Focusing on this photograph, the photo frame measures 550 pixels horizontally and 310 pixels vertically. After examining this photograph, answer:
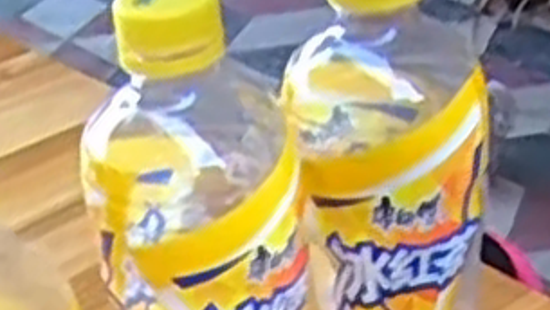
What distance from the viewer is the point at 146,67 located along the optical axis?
1.122 ft

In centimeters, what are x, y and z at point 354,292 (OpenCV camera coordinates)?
(2.6, 4.5, 39.6)

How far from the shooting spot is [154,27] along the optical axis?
33.6cm

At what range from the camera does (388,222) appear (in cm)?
37.7

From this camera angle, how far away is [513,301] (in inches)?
22.29

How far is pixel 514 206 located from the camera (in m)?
1.34

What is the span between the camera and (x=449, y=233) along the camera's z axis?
0.38 m

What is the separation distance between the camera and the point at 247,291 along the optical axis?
14.11 inches

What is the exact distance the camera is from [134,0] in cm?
34.1

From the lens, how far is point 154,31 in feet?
1.10

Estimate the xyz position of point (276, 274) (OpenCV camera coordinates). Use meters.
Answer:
(0.001, 0.036, 0.363)
